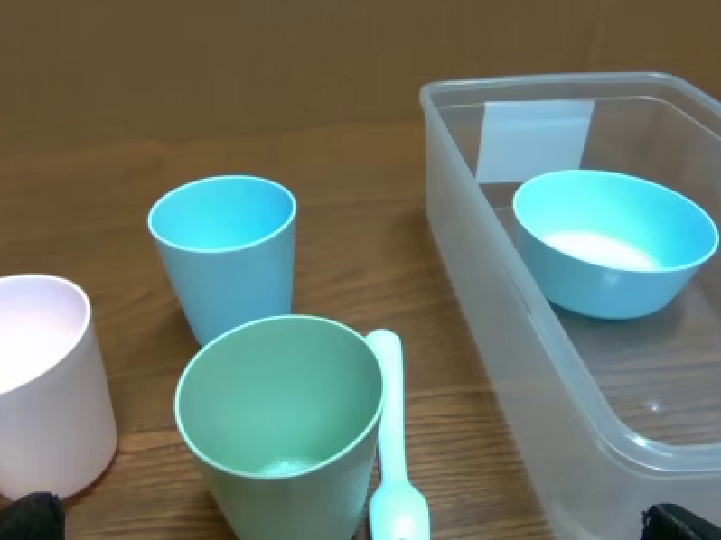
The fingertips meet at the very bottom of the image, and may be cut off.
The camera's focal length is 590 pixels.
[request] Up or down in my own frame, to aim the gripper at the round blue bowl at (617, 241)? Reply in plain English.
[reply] Move the gripper down.
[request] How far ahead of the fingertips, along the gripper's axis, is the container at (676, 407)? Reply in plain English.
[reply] 18.6 centimetres ahead.
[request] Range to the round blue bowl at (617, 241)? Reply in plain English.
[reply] It's roughly 39.6 centimetres from the lens.
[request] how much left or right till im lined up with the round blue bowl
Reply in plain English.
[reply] Should be 17.6 centimetres to the right.
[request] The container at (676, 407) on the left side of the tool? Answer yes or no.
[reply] no
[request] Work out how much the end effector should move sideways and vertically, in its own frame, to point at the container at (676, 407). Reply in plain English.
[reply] It's 16.9 centimetres to the right and 10.7 centimetres down.
